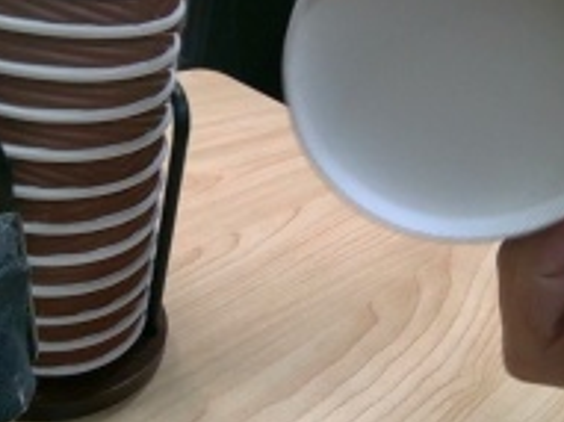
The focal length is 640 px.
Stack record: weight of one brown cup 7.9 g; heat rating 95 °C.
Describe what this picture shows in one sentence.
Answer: A stack of brown items with white rims stands in a dark holder on a light wood-grain surface, with a round white object held up close to the camera on the right.
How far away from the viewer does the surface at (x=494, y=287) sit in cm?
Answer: 42.7
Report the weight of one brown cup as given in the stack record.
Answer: One brown cup weighs 7.9 g.
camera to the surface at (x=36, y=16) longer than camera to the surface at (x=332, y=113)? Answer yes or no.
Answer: Yes.
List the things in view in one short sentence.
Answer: There is a stack of brown cups with white rims, a dark holder, a round white object, part of what looks like a hand, and a wood-grain tabletop.
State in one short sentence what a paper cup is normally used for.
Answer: A paper cup is normally used for holding drinks.
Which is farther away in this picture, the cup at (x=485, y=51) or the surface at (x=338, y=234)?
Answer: surface at (x=338, y=234)
